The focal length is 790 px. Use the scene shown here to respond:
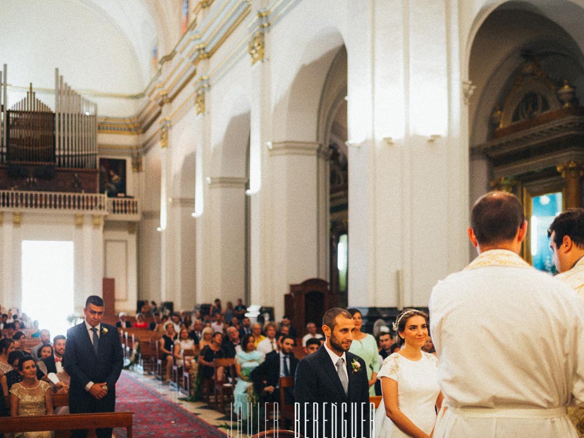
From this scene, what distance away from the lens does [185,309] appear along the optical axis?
24.9 meters

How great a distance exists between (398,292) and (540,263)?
384 cm

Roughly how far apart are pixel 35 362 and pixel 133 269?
74.5 ft

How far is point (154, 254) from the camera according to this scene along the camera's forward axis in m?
31.9

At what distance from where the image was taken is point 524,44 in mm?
14404

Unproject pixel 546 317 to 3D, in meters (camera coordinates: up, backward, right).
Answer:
(-0.33, -2.68, 0.87)

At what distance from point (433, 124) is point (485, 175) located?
4.80m

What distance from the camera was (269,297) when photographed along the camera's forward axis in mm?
16085

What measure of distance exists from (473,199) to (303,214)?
3.37 meters

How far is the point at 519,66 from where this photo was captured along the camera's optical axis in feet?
48.2

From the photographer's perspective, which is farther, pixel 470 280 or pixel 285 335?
pixel 285 335

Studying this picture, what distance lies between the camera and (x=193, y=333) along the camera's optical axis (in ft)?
48.7

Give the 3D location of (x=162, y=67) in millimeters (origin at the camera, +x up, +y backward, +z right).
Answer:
(5168, -26975, -4423)

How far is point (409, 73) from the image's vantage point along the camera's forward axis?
11.4 metres

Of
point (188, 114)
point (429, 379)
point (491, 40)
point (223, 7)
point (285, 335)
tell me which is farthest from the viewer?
point (188, 114)

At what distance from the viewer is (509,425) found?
2717 mm

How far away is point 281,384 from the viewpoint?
27.3ft

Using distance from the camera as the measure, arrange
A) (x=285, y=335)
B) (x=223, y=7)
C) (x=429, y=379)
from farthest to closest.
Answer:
(x=223, y=7), (x=285, y=335), (x=429, y=379)

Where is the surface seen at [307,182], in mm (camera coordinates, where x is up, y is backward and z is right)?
(737, -16007, 321)

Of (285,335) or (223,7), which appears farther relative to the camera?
(223,7)

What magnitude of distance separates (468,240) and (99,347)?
6328 millimetres

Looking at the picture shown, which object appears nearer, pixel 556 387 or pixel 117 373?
pixel 556 387

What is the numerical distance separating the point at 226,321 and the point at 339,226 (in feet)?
22.4
